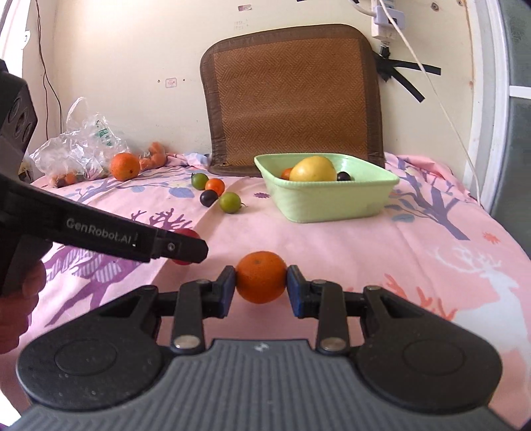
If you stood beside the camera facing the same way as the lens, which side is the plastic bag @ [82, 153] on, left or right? left
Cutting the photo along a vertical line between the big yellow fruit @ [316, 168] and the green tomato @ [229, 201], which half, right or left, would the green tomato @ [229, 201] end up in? left
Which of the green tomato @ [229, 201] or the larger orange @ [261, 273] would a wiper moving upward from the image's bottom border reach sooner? the larger orange
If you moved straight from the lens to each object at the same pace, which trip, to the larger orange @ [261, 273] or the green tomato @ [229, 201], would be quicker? the larger orange
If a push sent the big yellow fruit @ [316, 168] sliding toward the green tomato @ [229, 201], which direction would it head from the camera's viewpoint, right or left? left
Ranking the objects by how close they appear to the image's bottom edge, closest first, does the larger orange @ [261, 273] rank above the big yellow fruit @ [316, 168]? yes
